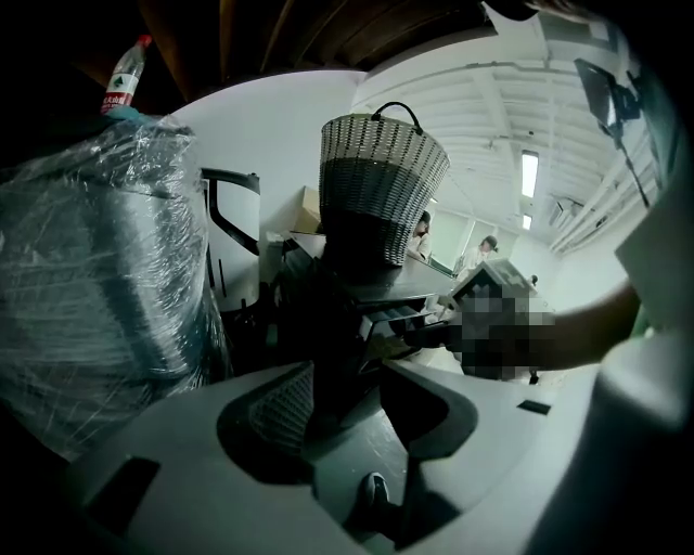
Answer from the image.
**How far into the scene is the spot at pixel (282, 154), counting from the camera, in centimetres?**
Roughly 112.8 cm

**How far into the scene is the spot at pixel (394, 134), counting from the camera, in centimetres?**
Roughly 34.2 cm

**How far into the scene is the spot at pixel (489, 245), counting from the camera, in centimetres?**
Roughly 179.1 cm

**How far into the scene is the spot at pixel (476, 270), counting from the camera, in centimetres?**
Roughly 15.7 cm

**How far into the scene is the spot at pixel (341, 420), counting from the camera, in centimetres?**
Roughly 42.1 cm

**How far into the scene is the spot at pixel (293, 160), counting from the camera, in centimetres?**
Roughly 121.2 cm

